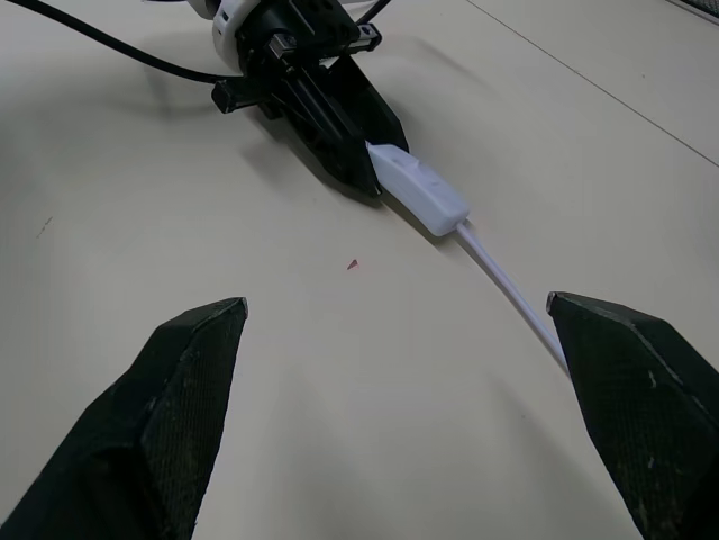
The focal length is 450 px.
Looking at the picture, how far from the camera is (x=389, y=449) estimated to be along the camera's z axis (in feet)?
0.500

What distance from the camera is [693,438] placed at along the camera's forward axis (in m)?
0.059

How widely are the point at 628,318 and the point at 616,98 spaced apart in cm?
30.2

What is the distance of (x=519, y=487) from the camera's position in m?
0.146

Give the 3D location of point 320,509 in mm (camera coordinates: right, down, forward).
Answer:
(-10, 71, 131)

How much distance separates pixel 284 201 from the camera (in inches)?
9.05

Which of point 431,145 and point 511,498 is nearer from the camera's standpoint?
point 511,498

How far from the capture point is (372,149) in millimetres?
222

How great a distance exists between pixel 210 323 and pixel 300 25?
7.35 inches

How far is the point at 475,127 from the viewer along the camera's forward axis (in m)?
0.277

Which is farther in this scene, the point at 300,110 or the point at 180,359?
the point at 300,110

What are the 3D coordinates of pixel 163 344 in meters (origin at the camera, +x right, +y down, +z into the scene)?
(-0.031, 0.012, 0.072)

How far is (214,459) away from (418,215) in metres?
0.156

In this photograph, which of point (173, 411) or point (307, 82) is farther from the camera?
point (307, 82)

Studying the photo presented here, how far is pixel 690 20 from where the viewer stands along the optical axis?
38.5cm

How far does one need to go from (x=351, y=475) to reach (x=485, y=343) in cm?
8.2

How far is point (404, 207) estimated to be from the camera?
23.2 cm

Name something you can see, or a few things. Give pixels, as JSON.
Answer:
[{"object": "thin white cord", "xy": [511, 295]}]
